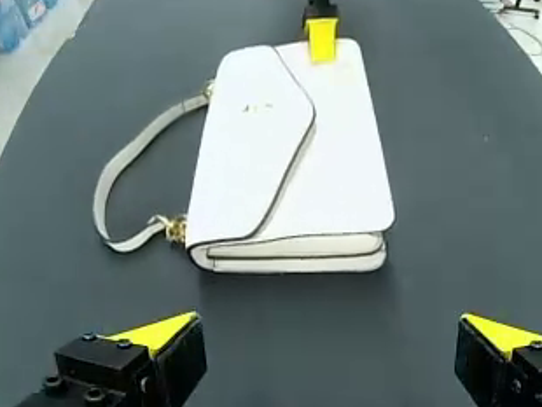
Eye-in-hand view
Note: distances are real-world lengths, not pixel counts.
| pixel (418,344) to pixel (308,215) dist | 11.8 cm |
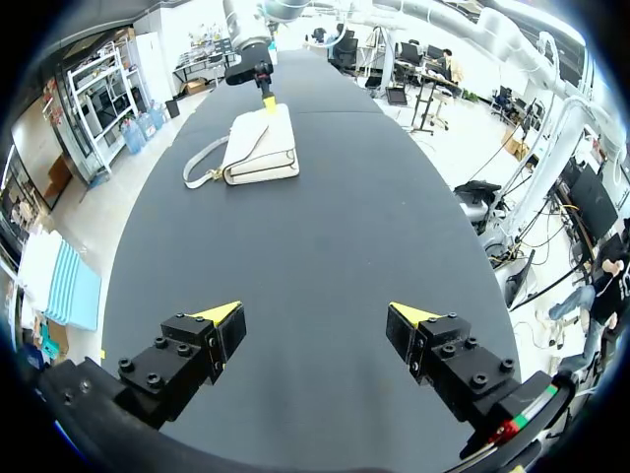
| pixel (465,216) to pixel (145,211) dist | 66.3 cm |
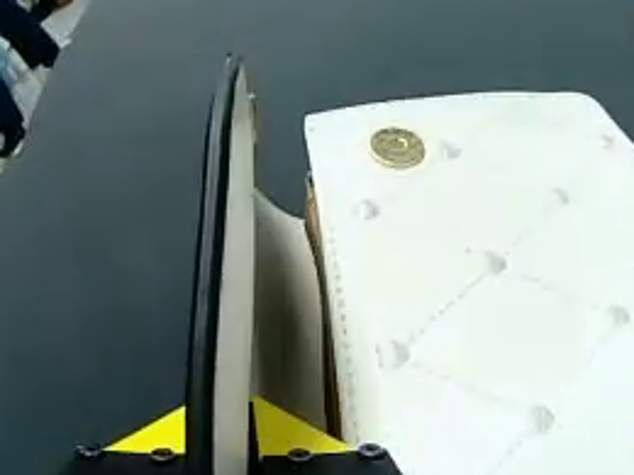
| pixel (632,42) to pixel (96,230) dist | 39.8 cm |
